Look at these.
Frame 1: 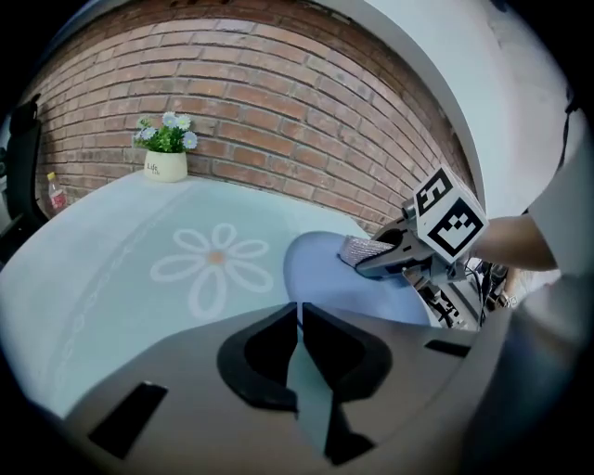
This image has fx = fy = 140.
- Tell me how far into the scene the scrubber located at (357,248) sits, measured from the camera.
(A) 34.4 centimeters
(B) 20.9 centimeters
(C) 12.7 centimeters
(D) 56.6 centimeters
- (B)
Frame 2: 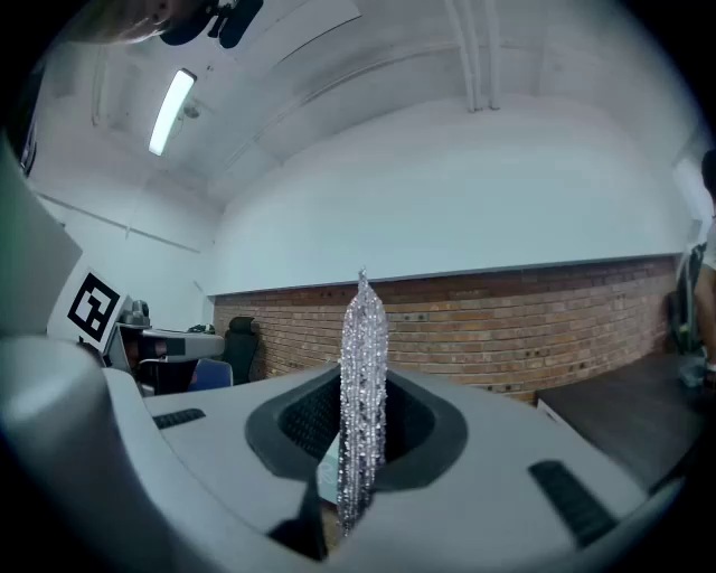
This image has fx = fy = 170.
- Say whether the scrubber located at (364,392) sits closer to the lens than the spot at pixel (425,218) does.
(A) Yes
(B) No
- (A)
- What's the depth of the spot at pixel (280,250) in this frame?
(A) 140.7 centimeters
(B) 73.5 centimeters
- (A)
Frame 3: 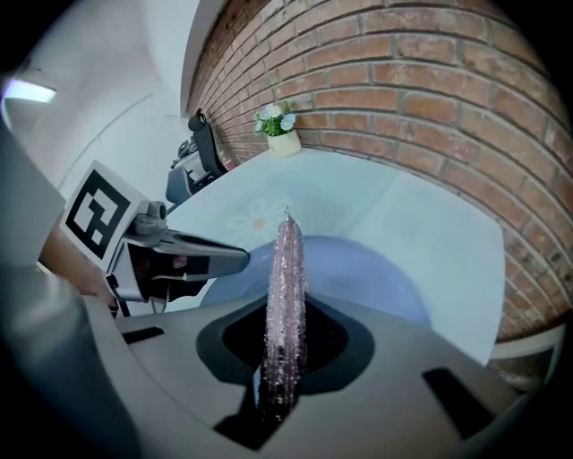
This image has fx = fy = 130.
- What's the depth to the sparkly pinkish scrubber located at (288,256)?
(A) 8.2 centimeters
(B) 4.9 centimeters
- (A)
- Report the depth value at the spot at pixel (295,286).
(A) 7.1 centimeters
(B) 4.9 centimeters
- (A)
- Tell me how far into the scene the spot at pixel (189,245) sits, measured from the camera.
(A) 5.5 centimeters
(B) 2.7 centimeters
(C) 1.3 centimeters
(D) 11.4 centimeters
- (D)
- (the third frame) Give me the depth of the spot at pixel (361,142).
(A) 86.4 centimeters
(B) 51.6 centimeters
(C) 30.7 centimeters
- (C)
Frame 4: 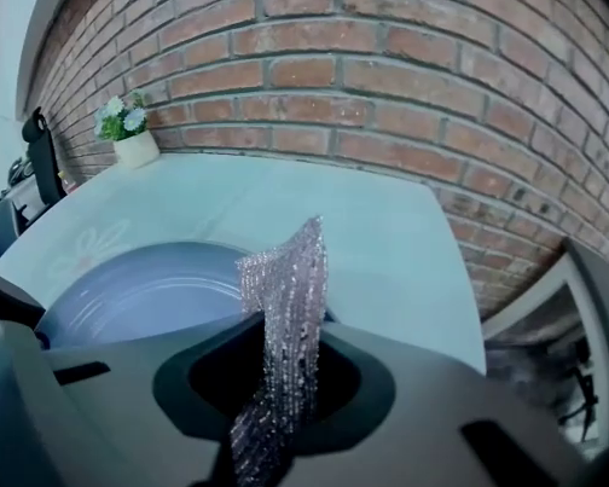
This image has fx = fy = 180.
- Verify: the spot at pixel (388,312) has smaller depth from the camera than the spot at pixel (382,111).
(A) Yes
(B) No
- (A)
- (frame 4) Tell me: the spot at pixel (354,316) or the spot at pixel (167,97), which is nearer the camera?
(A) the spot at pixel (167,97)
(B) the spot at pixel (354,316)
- (B)
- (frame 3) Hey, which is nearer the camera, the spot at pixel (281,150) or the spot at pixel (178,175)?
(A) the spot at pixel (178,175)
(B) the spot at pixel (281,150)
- (B)
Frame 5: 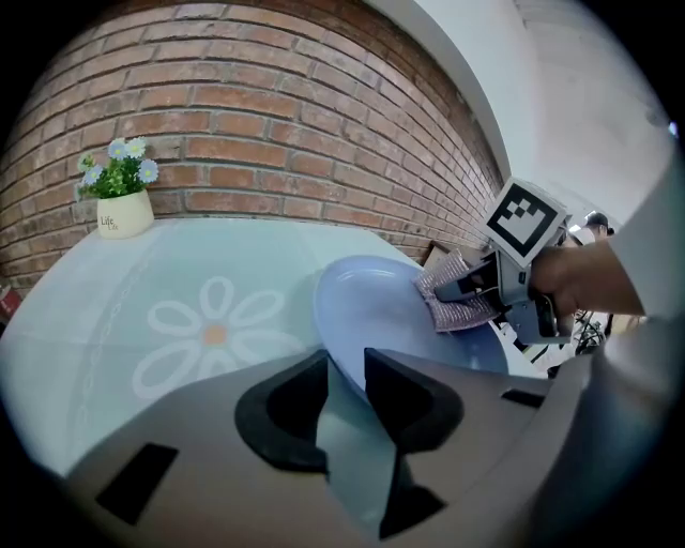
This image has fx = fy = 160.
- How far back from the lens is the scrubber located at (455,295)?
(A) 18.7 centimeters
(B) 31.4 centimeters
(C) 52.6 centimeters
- (A)
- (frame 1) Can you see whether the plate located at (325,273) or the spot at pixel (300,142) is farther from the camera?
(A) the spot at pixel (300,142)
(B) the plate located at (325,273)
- (A)
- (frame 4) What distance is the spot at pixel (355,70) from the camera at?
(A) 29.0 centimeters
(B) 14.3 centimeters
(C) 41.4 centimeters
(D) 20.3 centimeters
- (D)
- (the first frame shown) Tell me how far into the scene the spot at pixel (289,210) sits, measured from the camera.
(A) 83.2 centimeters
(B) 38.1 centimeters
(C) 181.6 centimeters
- (B)
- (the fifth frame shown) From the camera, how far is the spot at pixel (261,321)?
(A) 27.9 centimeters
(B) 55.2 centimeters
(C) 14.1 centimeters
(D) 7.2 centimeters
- (C)
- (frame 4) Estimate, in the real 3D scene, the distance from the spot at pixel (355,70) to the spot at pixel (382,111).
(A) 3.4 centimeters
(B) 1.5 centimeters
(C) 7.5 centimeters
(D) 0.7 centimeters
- (C)
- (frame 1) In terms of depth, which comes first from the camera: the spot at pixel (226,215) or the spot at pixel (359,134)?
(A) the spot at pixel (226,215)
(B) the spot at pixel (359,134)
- (A)
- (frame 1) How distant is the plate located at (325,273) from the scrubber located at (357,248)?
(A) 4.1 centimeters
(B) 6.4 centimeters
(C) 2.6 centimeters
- (B)
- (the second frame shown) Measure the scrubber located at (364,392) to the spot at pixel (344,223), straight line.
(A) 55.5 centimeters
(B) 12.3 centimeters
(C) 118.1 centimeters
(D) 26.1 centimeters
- (C)
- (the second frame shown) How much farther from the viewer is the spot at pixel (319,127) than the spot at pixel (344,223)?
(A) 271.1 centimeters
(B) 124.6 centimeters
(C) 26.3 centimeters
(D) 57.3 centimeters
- (C)
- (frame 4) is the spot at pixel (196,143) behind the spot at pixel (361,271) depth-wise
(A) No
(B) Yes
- (B)
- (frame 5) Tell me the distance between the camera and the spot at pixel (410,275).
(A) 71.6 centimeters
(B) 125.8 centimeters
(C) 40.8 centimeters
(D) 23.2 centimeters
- (D)
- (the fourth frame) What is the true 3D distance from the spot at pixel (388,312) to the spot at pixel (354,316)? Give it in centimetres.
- 2.8 centimeters
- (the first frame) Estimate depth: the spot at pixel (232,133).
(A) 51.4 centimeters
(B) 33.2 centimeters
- (B)
